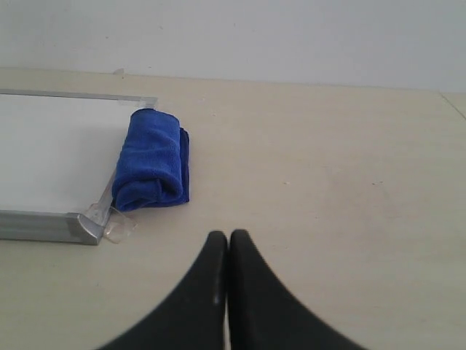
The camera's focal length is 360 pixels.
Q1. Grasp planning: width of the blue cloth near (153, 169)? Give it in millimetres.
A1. About 83 millimetres

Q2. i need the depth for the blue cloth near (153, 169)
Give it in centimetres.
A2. About 37.1 centimetres

